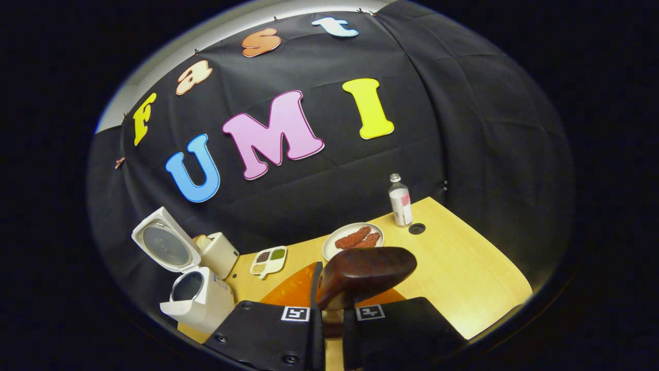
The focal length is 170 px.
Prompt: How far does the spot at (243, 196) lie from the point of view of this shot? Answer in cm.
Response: 65.5

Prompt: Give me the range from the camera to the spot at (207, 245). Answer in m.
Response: 0.499

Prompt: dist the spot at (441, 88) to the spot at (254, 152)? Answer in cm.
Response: 93.1

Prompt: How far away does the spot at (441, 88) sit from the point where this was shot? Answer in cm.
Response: 51.1

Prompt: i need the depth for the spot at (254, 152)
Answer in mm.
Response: 607

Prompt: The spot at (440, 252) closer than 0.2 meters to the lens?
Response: No

